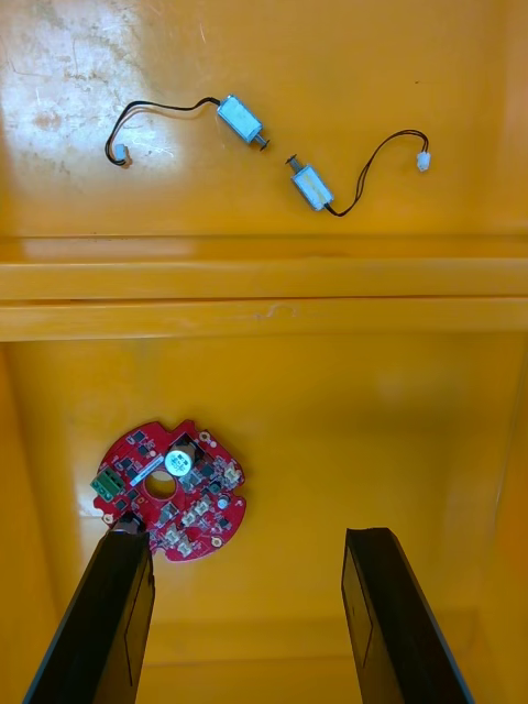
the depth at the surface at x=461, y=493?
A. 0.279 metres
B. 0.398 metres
A.
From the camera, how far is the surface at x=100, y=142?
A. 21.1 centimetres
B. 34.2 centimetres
A.
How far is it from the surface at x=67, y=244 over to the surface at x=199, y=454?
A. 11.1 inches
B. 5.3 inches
B.
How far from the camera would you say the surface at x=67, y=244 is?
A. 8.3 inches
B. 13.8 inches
A.
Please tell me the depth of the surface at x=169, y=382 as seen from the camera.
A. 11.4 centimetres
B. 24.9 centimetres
B.
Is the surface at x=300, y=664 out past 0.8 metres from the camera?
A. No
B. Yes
A.
